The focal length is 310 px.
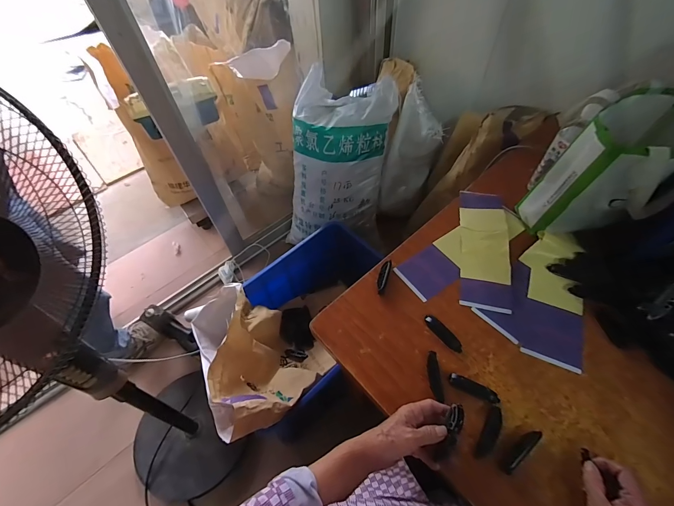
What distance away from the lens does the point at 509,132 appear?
0.90 meters

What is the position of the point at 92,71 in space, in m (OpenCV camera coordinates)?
(-0.813, -0.601, 1.021)

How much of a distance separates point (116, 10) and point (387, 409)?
95.1cm

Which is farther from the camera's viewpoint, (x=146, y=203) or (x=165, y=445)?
(x=146, y=203)

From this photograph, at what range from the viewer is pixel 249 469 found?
879mm

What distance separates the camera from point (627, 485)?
1.224 ft

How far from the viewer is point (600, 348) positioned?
51.9 centimetres

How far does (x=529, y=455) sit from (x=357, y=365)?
275 mm

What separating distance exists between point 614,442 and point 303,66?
1.58 metres

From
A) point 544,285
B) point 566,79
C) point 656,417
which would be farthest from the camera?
point 566,79

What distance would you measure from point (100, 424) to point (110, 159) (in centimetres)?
140.7

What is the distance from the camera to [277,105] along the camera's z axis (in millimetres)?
1151

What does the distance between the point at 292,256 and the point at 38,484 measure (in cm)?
111.3

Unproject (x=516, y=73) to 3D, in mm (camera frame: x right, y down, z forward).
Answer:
(622, -620, 1064)

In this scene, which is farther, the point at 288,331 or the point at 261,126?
the point at 261,126

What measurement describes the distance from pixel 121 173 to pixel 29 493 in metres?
1.46

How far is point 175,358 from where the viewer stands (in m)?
1.16

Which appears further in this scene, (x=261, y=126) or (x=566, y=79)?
(x=261, y=126)

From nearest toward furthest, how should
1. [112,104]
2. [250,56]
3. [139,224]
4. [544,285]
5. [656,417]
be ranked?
[656,417], [544,285], [112,104], [250,56], [139,224]

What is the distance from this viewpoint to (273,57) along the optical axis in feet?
4.12

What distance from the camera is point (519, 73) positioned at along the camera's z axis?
1.06 m

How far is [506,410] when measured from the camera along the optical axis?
0.48 m

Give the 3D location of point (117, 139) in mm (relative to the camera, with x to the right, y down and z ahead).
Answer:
(-1305, -675, 1831)
